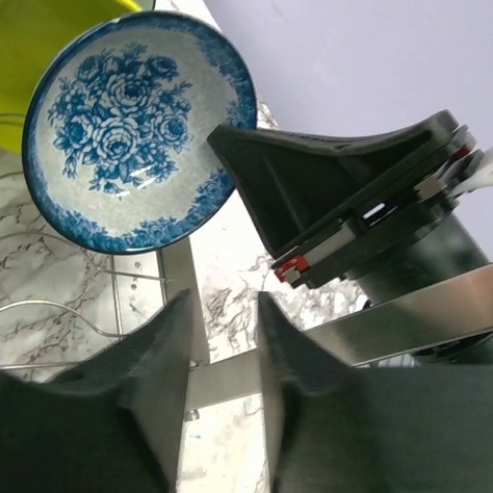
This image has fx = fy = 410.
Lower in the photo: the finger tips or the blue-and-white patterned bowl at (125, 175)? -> the finger tips
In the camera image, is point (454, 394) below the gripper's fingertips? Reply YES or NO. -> YES
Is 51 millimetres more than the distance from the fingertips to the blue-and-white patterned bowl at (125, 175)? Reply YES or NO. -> NO
